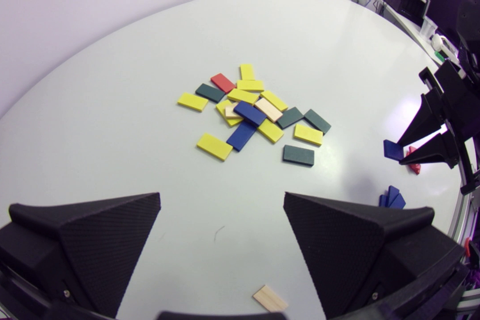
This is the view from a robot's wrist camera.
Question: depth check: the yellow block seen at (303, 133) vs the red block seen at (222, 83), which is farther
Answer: The red block.

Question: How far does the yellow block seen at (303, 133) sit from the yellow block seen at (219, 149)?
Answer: 0.116 m.

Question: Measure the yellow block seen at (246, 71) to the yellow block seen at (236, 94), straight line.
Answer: 0.060 m.

